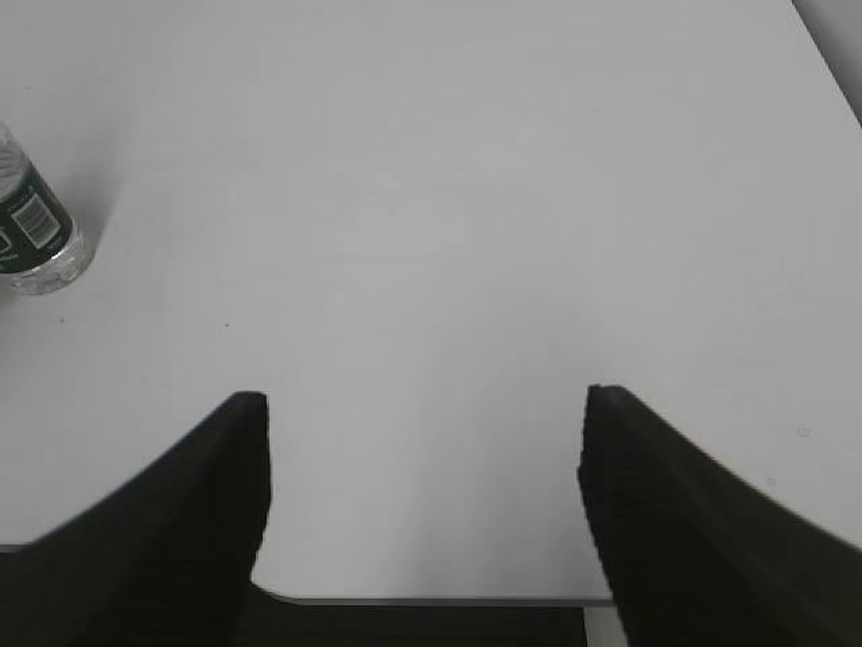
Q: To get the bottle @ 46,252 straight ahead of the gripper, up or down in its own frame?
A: Down
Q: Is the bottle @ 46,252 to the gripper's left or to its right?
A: Left
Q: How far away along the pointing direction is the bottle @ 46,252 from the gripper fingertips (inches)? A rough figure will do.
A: Approximately 11 in
